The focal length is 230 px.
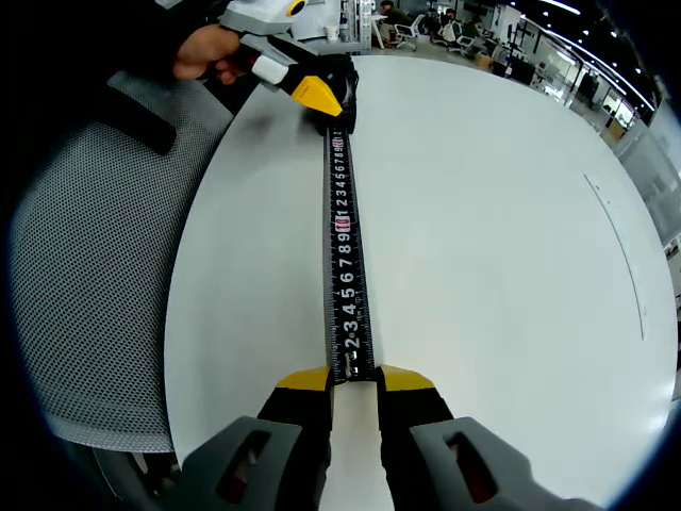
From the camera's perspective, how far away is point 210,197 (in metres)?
0.195

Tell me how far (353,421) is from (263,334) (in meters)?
0.081

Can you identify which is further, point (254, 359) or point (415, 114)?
point (415, 114)

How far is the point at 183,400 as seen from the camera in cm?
11.4

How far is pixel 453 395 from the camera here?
11.5 centimetres

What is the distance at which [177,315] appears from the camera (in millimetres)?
144

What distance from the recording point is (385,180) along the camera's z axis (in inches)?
7.45

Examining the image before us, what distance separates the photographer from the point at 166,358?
0.422 ft

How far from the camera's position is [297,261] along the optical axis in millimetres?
160

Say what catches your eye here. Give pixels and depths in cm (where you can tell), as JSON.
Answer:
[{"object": "blade", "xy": [347, 266], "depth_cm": 13.7}, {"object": "mesh seat", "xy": [95, 266]}, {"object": "case", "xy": [337, 91], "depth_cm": 17.9}]

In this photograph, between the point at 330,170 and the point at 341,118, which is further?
the point at 341,118

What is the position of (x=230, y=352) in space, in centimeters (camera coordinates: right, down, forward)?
(-8.3, 6.4, 13.3)

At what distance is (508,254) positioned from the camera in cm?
15.4

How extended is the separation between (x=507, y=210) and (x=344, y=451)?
0.781 ft

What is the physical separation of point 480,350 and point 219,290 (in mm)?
195

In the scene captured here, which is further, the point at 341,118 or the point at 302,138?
the point at 302,138

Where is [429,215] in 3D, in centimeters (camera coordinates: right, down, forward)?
(6.5, -3.6, 17.2)

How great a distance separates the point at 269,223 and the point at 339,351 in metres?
0.117
